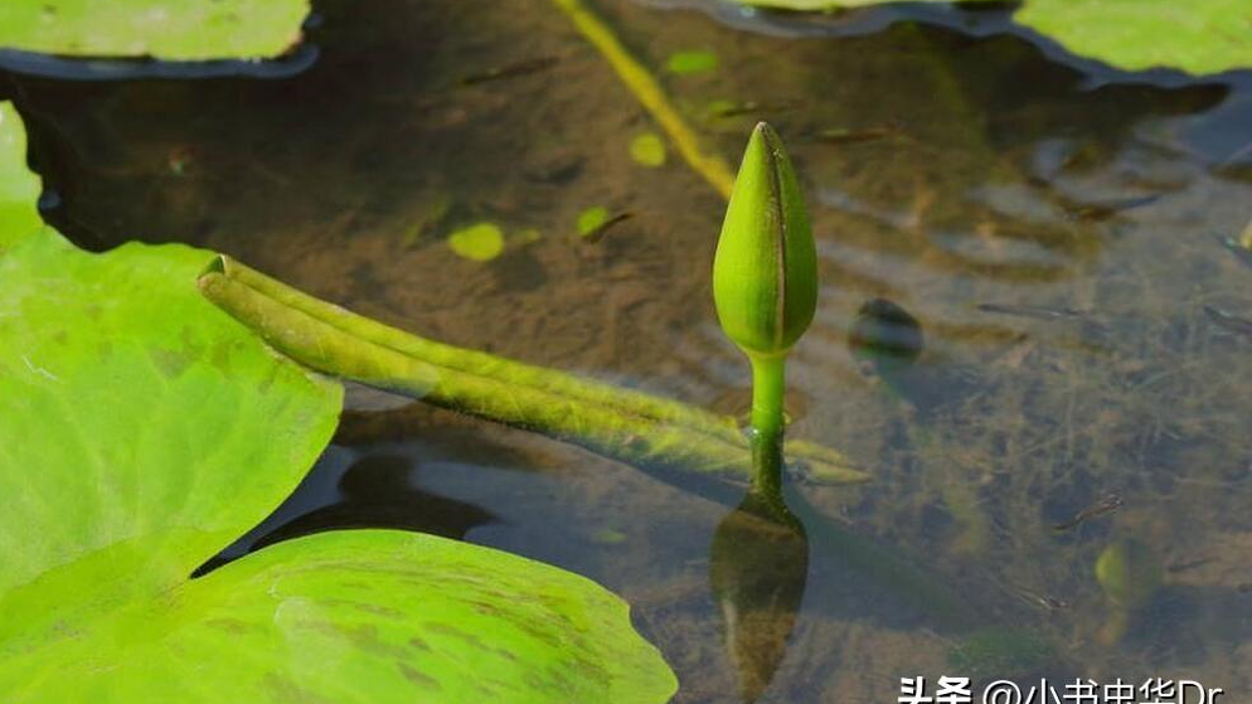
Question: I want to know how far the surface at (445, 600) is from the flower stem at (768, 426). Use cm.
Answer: ~10.6 cm

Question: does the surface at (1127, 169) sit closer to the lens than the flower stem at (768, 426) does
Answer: no

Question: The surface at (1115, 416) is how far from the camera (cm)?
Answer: The depth is 63.5 cm.

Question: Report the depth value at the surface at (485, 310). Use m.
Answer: Approximately 0.683 m.

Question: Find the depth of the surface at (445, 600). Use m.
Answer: It's about 0.535 m away.

